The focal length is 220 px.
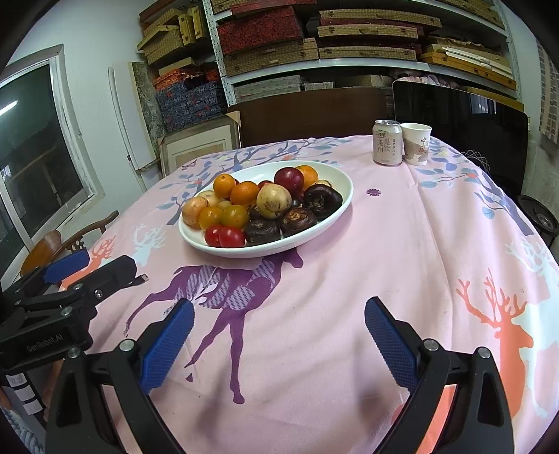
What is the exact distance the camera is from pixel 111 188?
3.464 ft

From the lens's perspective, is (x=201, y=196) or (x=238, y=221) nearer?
(x=238, y=221)

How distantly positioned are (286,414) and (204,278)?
176 mm

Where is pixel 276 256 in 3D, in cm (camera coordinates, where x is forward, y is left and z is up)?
(24.7, 0.4, -3.4)

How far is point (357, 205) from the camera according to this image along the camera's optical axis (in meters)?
0.303

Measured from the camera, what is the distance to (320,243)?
0.251m

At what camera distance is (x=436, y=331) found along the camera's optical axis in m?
0.123

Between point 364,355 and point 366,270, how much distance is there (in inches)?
3.58

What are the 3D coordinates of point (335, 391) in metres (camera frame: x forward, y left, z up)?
(0.119, -0.040, -0.117)

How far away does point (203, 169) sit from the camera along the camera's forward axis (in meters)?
0.573

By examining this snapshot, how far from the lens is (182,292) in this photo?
0.752 ft

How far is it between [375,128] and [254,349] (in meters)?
0.434

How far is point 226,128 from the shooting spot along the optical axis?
1168 millimetres

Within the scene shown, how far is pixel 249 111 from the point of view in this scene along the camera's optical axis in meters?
1.124

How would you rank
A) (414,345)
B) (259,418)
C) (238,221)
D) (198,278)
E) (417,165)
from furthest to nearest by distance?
(417,165)
(238,221)
(198,278)
(259,418)
(414,345)

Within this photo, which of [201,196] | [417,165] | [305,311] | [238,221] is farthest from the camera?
[417,165]

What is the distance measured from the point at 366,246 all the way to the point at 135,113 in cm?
163.0

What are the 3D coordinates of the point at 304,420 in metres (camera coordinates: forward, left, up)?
(0.105, -0.017, -0.133)

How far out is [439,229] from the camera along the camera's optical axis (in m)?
0.225

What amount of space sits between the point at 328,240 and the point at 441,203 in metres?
0.197

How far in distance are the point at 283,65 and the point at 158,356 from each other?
128.4 cm

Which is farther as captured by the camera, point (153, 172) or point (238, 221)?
point (153, 172)

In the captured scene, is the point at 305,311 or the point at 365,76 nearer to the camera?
the point at 305,311
